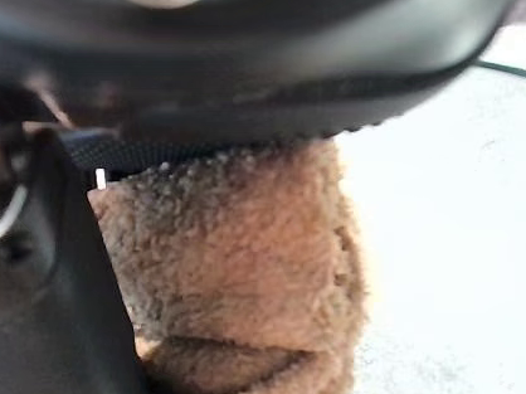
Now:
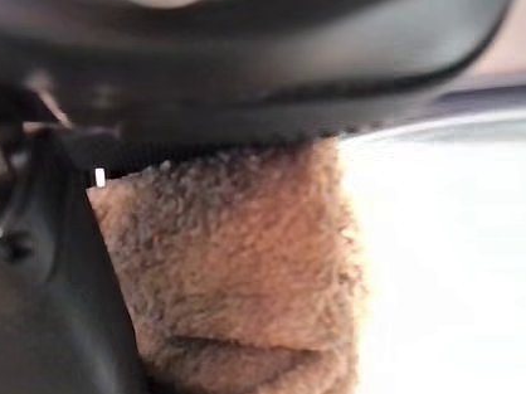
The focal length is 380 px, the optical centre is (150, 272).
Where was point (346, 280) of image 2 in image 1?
moved
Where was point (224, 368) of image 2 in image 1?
moved
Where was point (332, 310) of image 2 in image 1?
moved
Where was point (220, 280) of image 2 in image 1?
moved
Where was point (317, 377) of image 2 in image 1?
moved
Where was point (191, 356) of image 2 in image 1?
moved
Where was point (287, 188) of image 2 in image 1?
moved
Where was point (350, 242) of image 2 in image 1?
moved
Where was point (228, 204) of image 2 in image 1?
moved
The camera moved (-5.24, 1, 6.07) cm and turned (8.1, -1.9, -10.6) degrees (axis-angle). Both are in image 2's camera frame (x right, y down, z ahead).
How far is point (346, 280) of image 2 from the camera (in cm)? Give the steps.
Same point in image 1: it moved, so can't triangulate
Depth by eye ≈ 7.6 cm
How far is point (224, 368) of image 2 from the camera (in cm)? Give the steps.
Same point in image 1: it moved, so can't triangulate
Depth by eye ≈ 8.1 cm
